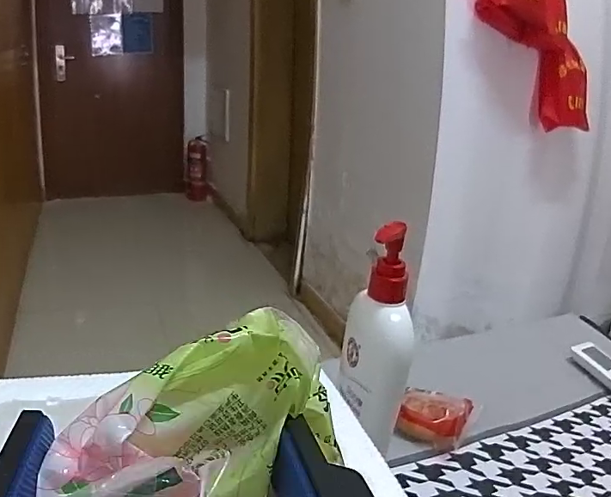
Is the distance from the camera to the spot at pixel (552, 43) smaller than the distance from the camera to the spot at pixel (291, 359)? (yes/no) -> no
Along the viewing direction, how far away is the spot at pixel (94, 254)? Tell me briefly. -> About 2.67 m.
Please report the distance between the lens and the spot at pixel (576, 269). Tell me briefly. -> About 1.87 m.
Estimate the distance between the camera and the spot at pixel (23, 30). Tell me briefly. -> It's about 2.58 m away.
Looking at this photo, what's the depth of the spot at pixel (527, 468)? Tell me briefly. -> I'd estimate 0.42 m.
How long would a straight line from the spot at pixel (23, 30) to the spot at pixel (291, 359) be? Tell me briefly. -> That's roughly 3.21 m.
